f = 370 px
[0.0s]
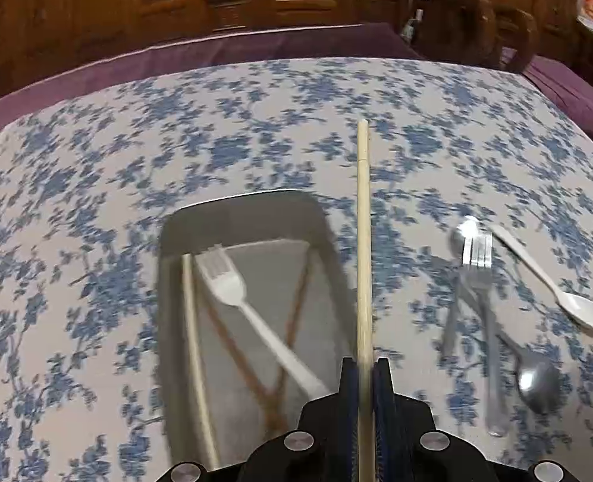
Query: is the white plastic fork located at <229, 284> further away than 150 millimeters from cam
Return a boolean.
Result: True
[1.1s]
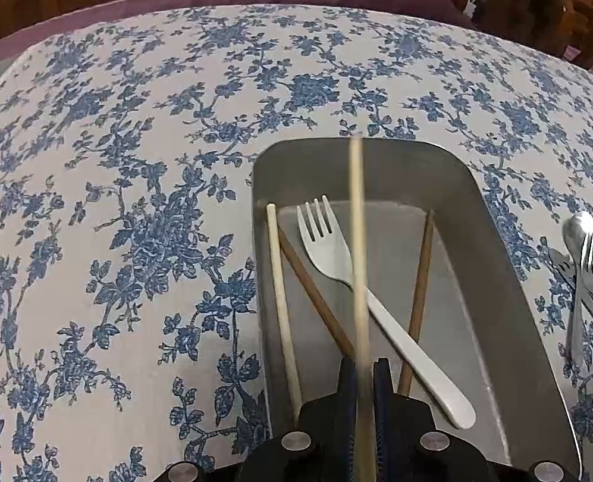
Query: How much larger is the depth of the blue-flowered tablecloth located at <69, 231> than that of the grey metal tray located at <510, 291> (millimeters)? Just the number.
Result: 64
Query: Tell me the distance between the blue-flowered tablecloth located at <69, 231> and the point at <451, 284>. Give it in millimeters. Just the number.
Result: 257
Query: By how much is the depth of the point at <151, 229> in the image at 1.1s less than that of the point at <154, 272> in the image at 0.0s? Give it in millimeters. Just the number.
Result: 72
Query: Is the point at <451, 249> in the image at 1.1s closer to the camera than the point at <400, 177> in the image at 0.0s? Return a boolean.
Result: True
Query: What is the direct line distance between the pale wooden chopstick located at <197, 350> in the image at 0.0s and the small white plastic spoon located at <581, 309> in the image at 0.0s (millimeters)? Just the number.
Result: 321
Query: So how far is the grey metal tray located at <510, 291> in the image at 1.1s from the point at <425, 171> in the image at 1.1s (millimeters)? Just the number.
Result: 92
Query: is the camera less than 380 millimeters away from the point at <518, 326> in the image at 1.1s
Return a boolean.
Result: True
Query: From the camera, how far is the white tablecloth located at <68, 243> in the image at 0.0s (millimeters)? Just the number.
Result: 320
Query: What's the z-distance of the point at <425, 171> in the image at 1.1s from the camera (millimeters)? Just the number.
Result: 213
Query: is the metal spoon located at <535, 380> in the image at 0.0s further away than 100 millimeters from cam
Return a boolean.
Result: True
